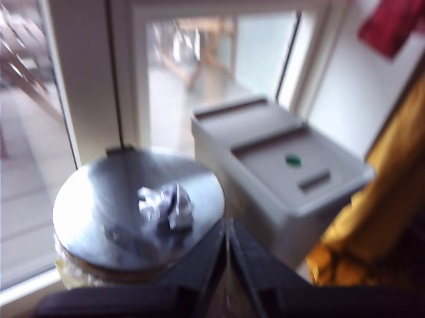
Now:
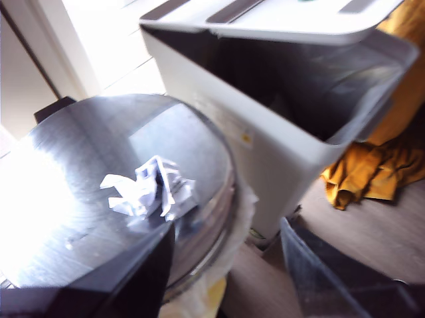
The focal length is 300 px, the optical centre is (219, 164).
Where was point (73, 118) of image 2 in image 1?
[129, 156]
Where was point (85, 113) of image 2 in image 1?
[140, 158]
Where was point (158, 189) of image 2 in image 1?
[170, 206]
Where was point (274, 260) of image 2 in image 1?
out of view
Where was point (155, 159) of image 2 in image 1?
[175, 186]
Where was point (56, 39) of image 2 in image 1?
[134, 108]
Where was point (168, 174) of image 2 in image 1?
[180, 196]
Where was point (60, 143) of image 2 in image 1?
[117, 168]
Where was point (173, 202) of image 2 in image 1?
[178, 214]
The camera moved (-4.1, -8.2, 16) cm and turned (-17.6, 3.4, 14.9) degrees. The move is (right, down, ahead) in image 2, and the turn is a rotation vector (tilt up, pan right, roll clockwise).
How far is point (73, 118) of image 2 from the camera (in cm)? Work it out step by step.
Match in image 1: (129, 156)
Lens distortion: small
Without the rotation = (129, 156) rotated by (17.6, -3.4, -14.9) degrees = (93, 88)
Parallax in y = 88 − 118 = -30 px
Pixels from centre = 88 − 164 = -76 px
Depth = (focal length × move down − pixels from centre × move ahead) ÷ parallax = (300 × (-8.2) − (-76) × 16) ÷ (-30) = (-2460 − (-1216)) ÷ (-30) = -1244 ÷ (-30) = 41.5 cm
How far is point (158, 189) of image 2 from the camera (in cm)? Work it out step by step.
Match in image 1: (170, 206)
Lens distortion: small
Without the rotation = (170, 206) rotated by (17.6, -3.4, -14.9) degrees = (152, 128)
Parallax in y = 128 − 189 = -61 px
Pixels from centre = 128 − 164 = -36 px
Depth = (focal length × move down − pixels from centre × move ahead) ÷ parallax = (300 × (-8.2) − (-36) × 16) ÷ (-61) = (-2460 − (-576)) ÷ (-61) = -1884 ÷ (-61) = 30.9 cm
